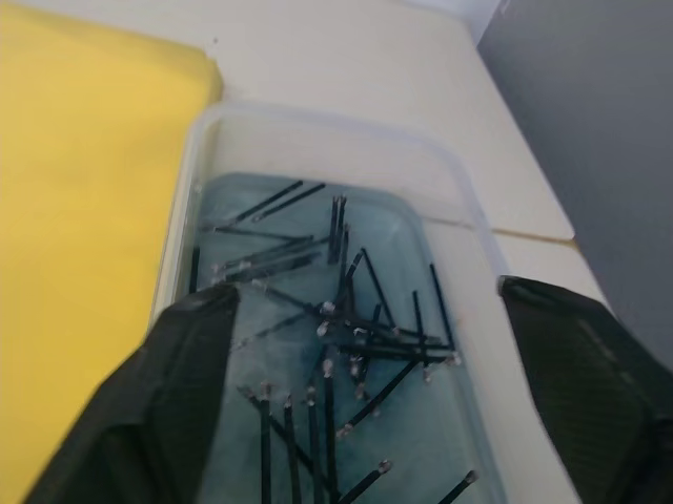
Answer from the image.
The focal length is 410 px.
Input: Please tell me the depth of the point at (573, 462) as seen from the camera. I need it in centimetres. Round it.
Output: Roughly 7 cm.
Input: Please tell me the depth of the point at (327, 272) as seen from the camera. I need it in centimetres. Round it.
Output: Roughly 22 cm.
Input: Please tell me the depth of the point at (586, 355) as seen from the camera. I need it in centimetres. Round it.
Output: Roughly 7 cm.
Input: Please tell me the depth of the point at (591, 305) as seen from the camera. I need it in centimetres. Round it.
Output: Roughly 8 cm.
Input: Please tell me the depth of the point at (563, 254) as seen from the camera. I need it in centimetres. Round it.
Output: Roughly 32 cm.
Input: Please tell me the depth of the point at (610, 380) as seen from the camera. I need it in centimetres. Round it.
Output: Roughly 6 cm.
